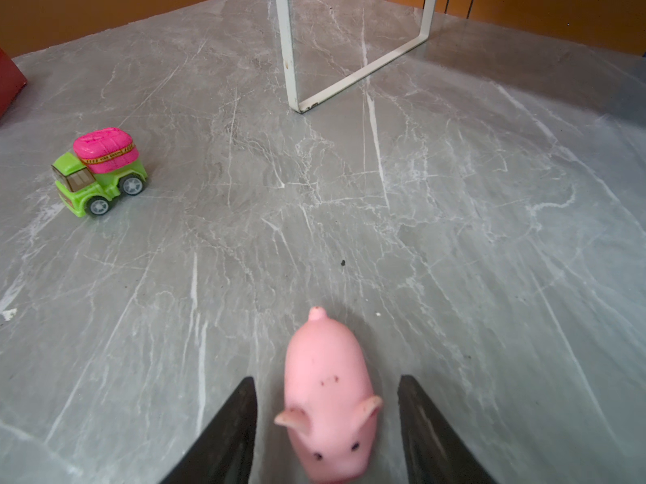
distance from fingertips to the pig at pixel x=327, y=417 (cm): 1.2
